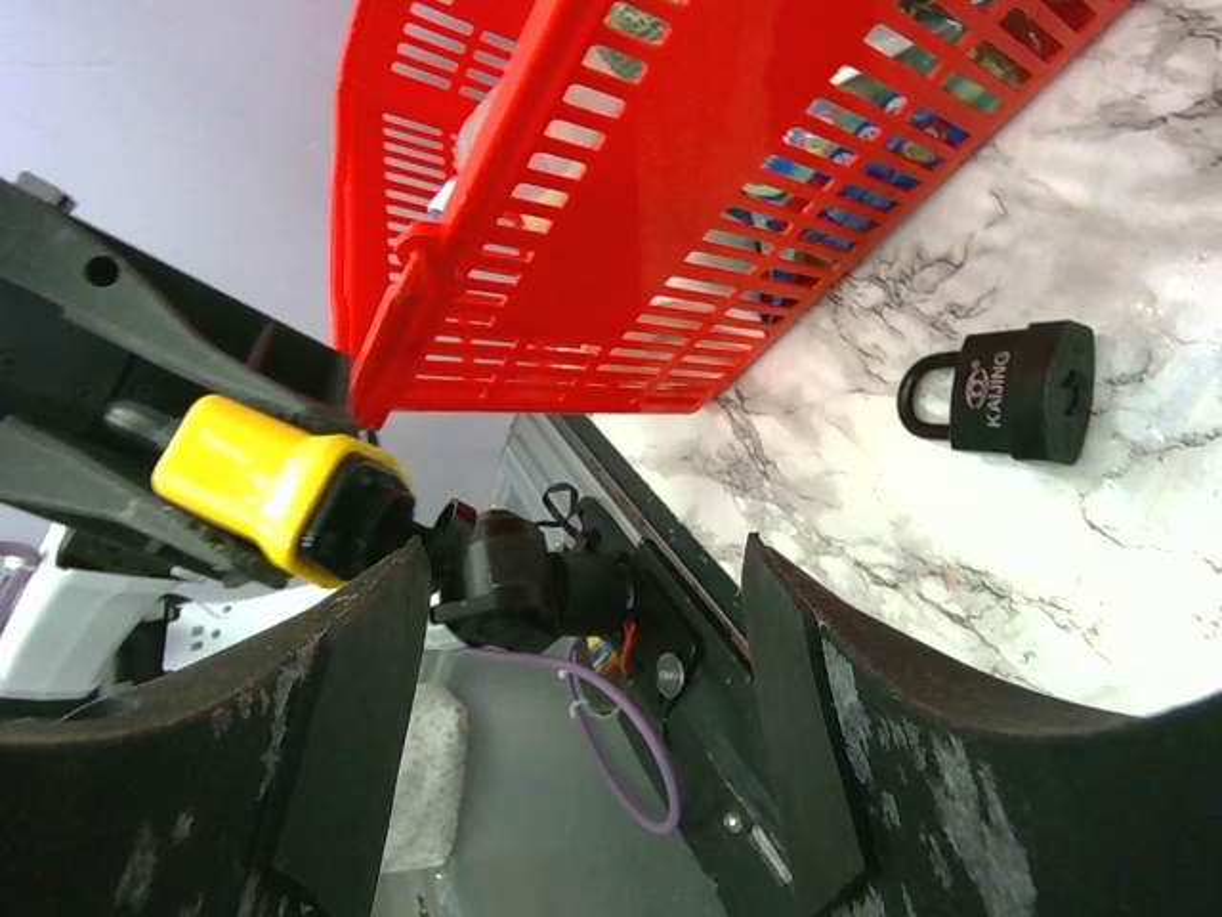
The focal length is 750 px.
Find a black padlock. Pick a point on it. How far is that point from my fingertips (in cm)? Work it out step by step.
Where the fingertips would meet: pixel (585, 562), depth ≈ 14.9 cm
Black padlock: pixel (1024, 383), depth ≈ 29.8 cm
Ahead = object depth - fingertip depth = 29.8 - 14.9 = 14.9 cm
Right of the fingertips ≈ 16.9 cm
Down from the fingertips ≈ -5.1 cm
Total distance = √(ahead² + right² + down²) = √(14.9² + 16.9² + (-5.1)²) = 23.1 cm
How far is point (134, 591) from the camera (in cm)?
38.5
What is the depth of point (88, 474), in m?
0.168
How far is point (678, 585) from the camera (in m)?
0.522
